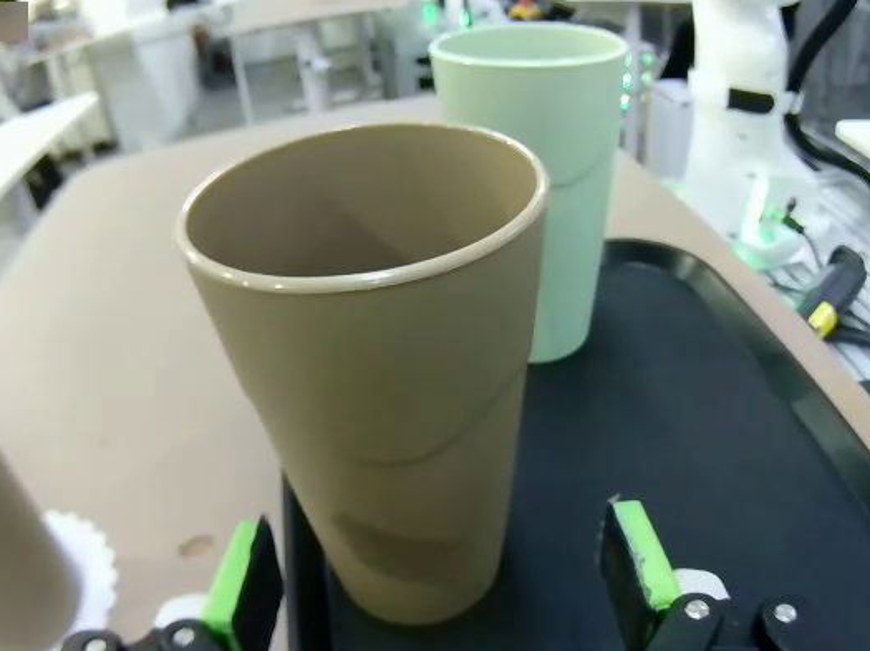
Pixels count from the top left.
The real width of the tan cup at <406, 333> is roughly 2.7in.
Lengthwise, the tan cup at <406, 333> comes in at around 5.1in.
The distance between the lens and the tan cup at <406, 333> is 4.2in.
